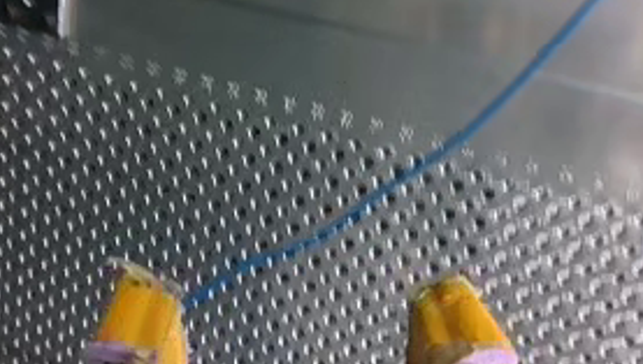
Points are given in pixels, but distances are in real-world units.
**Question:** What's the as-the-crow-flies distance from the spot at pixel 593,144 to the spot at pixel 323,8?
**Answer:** 18.4 centimeters.

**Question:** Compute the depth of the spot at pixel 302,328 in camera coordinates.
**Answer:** 51.4 centimeters.

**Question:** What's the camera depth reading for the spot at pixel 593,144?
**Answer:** 43.2 centimeters.

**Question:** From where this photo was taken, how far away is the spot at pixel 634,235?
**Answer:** 44.2 centimeters.

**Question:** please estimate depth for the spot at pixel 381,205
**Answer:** 47.2 centimeters.

